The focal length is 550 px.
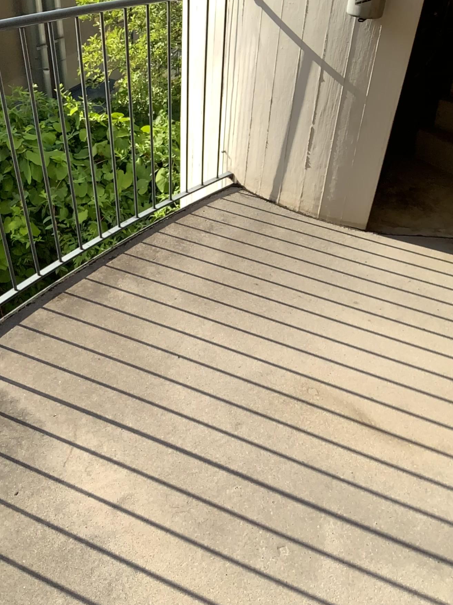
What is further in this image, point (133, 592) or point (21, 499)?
point (21, 499)

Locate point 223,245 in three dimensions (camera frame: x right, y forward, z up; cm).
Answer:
(-1, 273, 28)

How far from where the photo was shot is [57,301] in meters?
2.30

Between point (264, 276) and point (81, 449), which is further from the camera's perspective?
point (264, 276)

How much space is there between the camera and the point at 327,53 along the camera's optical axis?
256cm

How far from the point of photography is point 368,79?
8.30ft

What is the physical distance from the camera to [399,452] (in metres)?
1.80

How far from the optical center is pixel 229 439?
1.80 metres

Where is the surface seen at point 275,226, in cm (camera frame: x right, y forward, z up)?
(26, 291, 40)

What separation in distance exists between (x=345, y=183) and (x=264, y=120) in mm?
539

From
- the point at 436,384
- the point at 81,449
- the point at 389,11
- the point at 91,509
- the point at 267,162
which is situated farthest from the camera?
the point at 267,162

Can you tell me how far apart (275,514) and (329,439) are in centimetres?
34

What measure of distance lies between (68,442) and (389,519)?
1.00 m

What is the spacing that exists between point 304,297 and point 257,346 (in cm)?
40

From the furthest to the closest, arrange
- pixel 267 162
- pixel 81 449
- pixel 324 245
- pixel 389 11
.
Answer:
pixel 267 162 → pixel 324 245 → pixel 389 11 → pixel 81 449

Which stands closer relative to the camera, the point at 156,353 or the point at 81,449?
the point at 81,449

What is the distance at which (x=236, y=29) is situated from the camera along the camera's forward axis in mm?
2825

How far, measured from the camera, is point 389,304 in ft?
8.02

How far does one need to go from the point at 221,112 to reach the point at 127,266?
119 centimetres

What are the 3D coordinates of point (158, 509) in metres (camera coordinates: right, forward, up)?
(-0.19, 1.58, -0.59)

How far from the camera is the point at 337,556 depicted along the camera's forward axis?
1.51 meters

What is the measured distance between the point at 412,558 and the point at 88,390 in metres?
1.14

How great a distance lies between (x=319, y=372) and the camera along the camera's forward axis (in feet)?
6.82
